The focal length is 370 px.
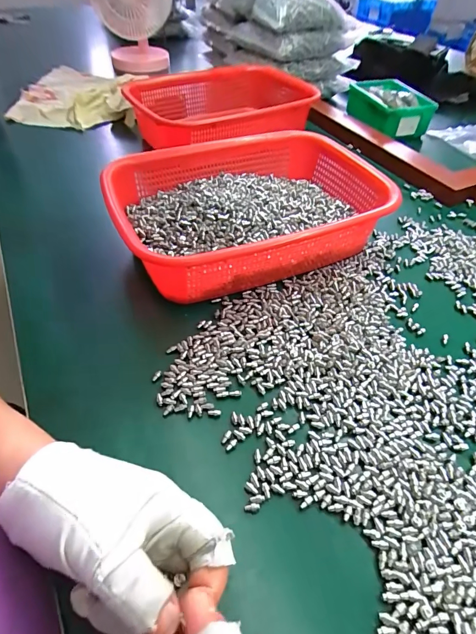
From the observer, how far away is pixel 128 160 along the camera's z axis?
16.03 inches

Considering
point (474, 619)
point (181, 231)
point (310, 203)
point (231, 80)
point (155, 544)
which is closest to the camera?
point (155, 544)

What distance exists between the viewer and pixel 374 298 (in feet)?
1.22

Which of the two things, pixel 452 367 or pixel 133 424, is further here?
pixel 452 367

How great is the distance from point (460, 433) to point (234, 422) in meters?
0.17

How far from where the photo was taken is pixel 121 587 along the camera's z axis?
154mm

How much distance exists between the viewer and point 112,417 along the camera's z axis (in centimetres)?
27.9

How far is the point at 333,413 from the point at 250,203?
0.24 meters

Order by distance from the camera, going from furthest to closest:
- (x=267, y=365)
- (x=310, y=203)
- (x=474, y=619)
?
(x=310, y=203), (x=267, y=365), (x=474, y=619)

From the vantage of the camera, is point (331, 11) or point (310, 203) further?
point (331, 11)

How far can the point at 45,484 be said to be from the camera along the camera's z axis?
0.589 feet

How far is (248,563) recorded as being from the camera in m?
0.22

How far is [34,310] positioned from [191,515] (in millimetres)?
261

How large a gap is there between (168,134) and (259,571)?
52.6 centimetres

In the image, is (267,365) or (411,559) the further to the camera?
(267,365)

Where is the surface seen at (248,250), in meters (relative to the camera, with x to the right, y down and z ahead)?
(0.008, -0.056, 0.305)

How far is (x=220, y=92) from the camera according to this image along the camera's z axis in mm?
659

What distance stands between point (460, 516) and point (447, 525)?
0.036ft

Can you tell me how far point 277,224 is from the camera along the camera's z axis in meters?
0.39

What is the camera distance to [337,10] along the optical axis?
2.249 ft

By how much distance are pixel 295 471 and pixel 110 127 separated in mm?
656

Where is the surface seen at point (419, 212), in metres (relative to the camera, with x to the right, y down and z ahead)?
(0.244, -0.140, 0.490)

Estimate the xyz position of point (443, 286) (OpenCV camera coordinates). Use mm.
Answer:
(220, -33, 392)
